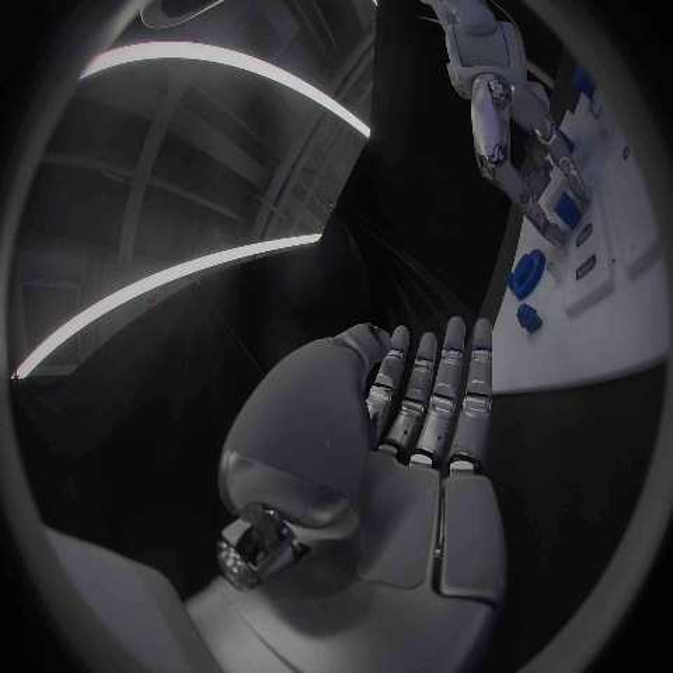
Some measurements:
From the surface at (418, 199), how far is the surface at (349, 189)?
50.5 centimeters or so.
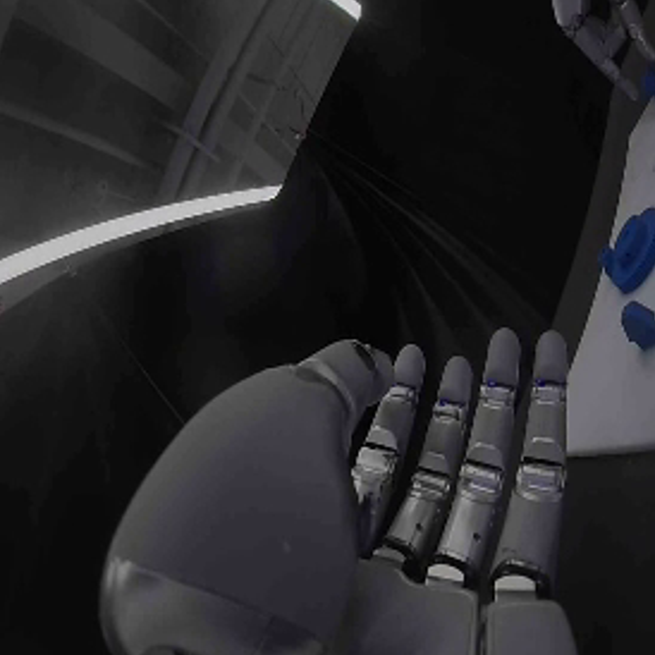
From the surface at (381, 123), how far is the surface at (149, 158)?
164.9 centimeters or so.
